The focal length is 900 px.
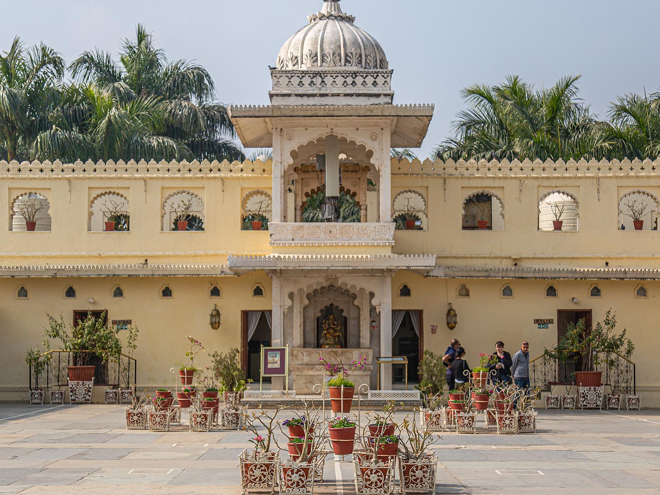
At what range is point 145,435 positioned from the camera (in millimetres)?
15167

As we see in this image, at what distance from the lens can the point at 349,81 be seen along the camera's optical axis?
20866 millimetres

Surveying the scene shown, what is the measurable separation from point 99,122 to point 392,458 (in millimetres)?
25253

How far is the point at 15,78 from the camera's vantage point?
1304 inches

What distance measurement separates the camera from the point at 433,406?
1642 centimetres

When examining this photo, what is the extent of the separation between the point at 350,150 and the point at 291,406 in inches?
276

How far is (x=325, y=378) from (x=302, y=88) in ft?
22.0

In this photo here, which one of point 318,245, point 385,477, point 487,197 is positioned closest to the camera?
point 385,477

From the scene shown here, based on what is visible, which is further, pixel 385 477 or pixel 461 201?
pixel 461 201

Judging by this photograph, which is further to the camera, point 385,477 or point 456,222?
point 456,222

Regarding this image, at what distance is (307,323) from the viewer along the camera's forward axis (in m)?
22.5

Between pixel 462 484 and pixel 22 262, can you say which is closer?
pixel 462 484

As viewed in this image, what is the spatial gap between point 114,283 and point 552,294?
10933 mm

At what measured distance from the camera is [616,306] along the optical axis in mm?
22319

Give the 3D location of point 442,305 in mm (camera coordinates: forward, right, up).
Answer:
(22283, 2796, -1447)

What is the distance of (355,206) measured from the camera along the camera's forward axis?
1535 inches

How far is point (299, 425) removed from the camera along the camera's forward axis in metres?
10.4

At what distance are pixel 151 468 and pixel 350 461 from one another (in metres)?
2.72

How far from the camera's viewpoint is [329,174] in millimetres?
21214

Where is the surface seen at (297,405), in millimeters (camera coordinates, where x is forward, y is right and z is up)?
(19538, -713, -3437)

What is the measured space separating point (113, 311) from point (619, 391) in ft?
41.5

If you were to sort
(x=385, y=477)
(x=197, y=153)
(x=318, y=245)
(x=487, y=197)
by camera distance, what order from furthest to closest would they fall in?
(x=197, y=153) > (x=487, y=197) > (x=318, y=245) > (x=385, y=477)

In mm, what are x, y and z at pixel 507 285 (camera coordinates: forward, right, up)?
(22352, 4413, -951)
